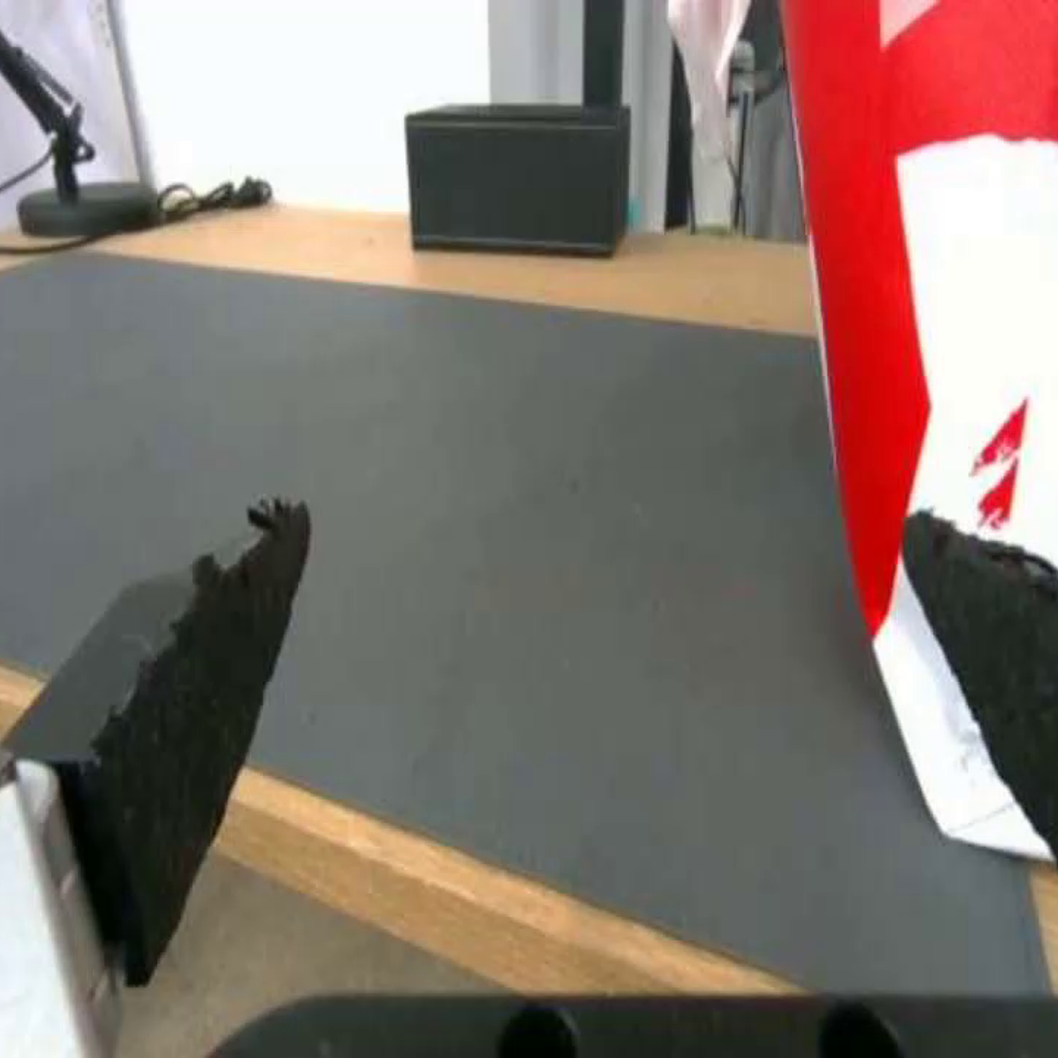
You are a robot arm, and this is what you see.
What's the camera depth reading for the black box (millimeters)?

683 millimetres

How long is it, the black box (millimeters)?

210 millimetres

